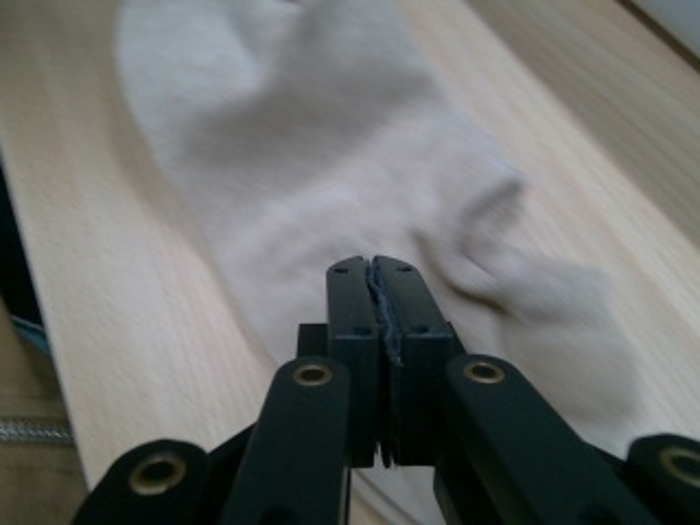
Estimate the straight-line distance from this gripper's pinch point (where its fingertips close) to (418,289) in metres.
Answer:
0.03

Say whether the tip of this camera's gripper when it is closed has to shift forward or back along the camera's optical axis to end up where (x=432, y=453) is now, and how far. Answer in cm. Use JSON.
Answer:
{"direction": "back", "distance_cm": 4.2}

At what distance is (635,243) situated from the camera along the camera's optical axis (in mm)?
140

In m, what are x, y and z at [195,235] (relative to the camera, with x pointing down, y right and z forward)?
(-0.009, -0.048, 0.146)

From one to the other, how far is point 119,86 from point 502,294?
0.497 ft

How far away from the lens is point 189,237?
14.5cm

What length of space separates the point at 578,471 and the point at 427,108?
13.3cm

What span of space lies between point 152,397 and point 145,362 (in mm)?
10

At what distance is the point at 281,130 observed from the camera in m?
0.16

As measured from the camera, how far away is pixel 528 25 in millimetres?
173

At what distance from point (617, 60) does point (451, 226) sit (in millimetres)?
87

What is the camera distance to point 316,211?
147 millimetres

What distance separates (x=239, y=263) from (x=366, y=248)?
3.8 cm

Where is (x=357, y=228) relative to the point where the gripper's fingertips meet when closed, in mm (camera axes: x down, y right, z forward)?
(-17, -1, 31)

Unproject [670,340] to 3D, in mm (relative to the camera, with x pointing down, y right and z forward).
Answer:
(21, 84, 129)

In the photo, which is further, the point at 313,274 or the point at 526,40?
the point at 526,40

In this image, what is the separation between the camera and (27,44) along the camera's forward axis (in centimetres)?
18.1

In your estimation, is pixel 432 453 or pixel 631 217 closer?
pixel 432 453

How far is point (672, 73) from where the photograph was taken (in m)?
0.16

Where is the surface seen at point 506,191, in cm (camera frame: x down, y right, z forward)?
(-2.2, 4.8, 14.7)

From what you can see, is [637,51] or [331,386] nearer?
[331,386]

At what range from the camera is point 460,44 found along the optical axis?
17.1 cm

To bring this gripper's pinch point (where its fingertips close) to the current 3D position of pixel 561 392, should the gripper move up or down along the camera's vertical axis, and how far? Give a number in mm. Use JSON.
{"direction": "down", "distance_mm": 27}

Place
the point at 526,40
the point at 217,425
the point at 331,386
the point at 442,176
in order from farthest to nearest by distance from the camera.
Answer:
the point at 526,40 > the point at 442,176 > the point at 217,425 > the point at 331,386

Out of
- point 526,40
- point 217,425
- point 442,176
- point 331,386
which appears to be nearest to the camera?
point 331,386

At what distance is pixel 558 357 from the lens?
12.8 cm

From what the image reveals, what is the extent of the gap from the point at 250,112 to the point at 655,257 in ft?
0.43
